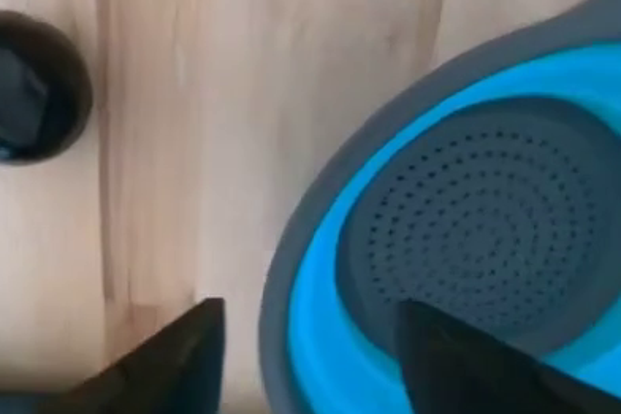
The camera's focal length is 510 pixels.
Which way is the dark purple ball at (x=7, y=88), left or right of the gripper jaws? Left, that's it.
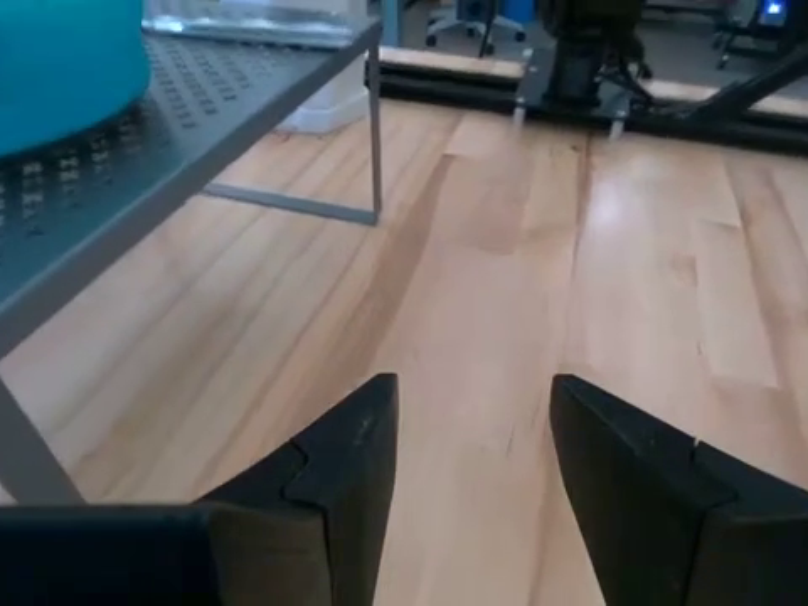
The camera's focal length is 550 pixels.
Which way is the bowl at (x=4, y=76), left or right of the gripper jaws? Left, that's it.
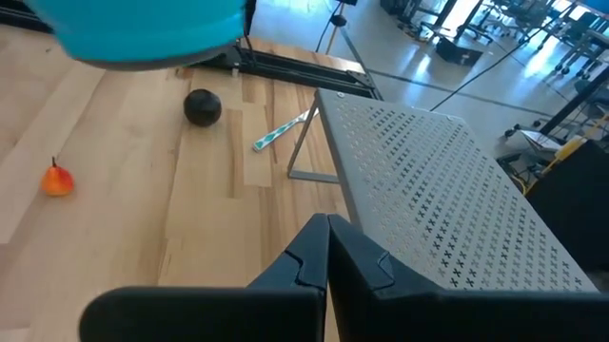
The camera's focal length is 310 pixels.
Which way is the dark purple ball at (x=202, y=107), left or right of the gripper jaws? Left, that's it.
